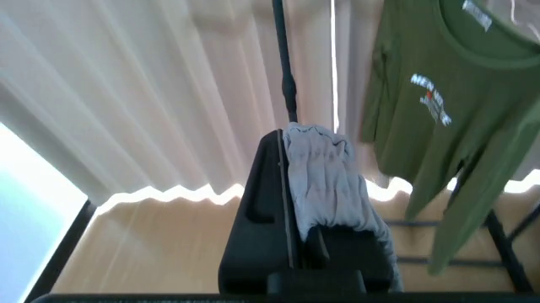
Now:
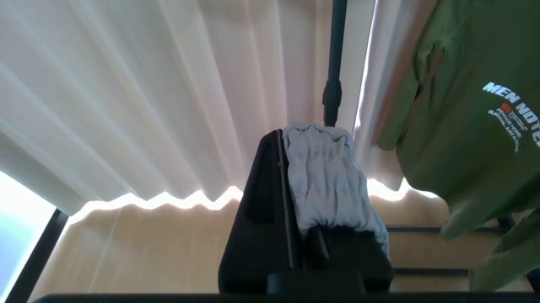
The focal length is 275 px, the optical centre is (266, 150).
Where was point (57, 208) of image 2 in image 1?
[88, 198]
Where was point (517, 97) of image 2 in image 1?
[432, 84]
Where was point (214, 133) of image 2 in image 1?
[216, 131]
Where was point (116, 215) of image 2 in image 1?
[136, 207]
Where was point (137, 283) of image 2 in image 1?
[149, 264]
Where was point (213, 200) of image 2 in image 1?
[219, 194]
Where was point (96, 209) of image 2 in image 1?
[120, 202]
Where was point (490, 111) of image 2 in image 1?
[421, 99]
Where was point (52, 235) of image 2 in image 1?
[81, 224]
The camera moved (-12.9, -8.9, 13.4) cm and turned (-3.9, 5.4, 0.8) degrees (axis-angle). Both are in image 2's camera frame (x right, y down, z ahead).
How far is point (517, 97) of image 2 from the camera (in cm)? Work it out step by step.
Same point in image 1: (432, 84)
Lens distortion: small
Without the rotation = (432, 84) rotated by (3.9, -5.4, -0.8) degrees = (400, 66)
Parallax in x = 400 - 517 = -117 px
Pixels from centre = 400 - 266 = 134 px
Depth = (focal length * move right - pixels from centre * move ahead) / parallax = (275 * (-12.9) - 134 * 13.4) / (-117) = (-3547.5 - 1795.6) / (-117) = -5343.1 / (-117) = 45.7 cm
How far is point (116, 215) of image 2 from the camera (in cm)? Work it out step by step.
Same point in image 1: (136, 207)
Lens distortion: small
Without the rotation = (136, 207) rotated by (3.9, -5.4, -0.8) degrees = (105, 192)
Parallax in y = 192 - 215 = -23 px
Pixels from centre = 192 - 150 = 42 px
Depth = (focal length * move down - pixels from centre * move ahead) / parallax = (275 * (-8.9) - 42 * 13.4) / (-23) = (-2447.5 - 562.8) / (-23) = -3010.3 / (-23) = 130.9 cm
